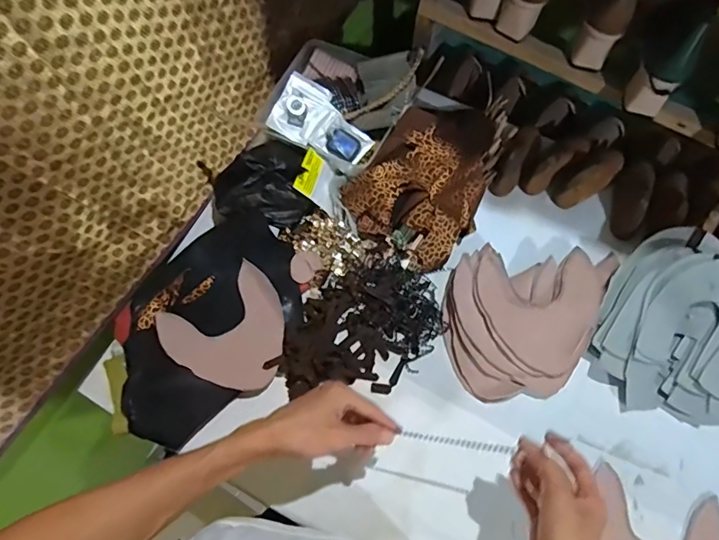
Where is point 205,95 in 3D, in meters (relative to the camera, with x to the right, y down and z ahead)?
(-0.242, -0.273, 0.752)

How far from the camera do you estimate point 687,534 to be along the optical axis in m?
0.598

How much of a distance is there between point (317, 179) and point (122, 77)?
278mm

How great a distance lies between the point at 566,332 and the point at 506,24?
0.460m

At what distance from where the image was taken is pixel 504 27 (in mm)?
721

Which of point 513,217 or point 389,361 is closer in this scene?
point 389,361

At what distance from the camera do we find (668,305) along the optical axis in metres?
0.640

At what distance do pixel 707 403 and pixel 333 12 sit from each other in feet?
3.002

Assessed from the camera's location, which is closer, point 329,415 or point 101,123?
point 329,415

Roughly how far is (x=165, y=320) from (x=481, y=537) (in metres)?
0.502

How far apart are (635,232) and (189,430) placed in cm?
69.4

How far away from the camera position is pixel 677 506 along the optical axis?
611 mm

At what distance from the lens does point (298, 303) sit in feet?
2.294

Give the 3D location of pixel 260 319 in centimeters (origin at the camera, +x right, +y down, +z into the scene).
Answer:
(-14.1, 7.0, 68.1)

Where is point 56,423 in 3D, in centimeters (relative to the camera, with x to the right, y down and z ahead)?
(-54.4, 27.5, 86.2)

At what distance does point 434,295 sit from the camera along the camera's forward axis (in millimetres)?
708

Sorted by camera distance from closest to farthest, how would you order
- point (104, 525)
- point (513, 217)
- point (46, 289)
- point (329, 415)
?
point (104, 525), point (329, 415), point (46, 289), point (513, 217)

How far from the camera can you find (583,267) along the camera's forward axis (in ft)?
2.288

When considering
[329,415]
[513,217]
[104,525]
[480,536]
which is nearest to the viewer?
[104,525]

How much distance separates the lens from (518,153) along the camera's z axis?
0.752m

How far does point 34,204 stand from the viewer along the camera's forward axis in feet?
1.913

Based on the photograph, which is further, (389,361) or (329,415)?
(389,361)

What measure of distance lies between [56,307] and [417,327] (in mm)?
530
